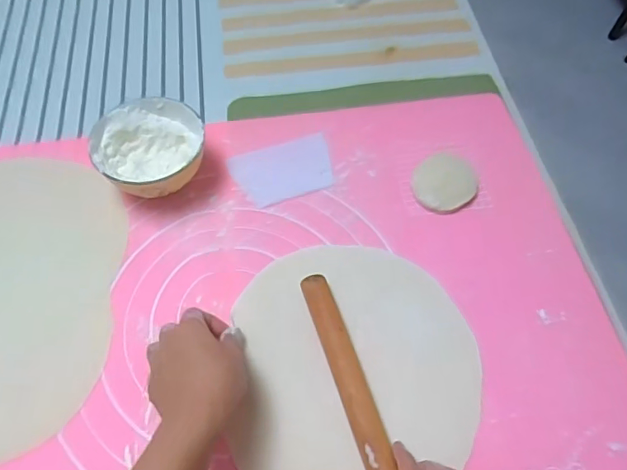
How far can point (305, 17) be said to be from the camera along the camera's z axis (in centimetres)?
71.9

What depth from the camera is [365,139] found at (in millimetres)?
602

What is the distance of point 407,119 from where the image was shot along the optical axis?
2.016 ft

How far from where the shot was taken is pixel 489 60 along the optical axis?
0.67 metres

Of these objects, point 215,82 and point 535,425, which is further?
point 215,82

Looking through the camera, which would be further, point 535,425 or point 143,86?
point 143,86

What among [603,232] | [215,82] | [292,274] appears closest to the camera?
[292,274]

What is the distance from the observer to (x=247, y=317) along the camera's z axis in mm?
488

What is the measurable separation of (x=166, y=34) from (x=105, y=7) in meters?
0.12

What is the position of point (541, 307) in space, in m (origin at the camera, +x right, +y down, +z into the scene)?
(0.220, 0.069, 0.492)

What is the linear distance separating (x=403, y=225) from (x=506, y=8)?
47.12 inches

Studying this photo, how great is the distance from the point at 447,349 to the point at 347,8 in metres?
0.50

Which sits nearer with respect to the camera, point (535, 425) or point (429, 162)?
point (535, 425)

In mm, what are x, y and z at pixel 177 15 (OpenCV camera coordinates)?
(-194, -315, 730)

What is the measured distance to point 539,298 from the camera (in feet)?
1.63

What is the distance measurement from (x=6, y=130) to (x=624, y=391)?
723 mm

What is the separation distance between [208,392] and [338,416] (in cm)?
13.6

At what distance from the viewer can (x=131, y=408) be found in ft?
1.46

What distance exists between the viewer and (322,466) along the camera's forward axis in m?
0.42

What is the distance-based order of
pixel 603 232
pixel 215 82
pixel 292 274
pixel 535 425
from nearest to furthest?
pixel 535 425 → pixel 292 274 → pixel 215 82 → pixel 603 232

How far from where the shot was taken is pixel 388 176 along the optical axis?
0.57m

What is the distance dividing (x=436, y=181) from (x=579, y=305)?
18.5cm

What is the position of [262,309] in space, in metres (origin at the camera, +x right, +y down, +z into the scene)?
(-0.049, 0.072, 0.493)
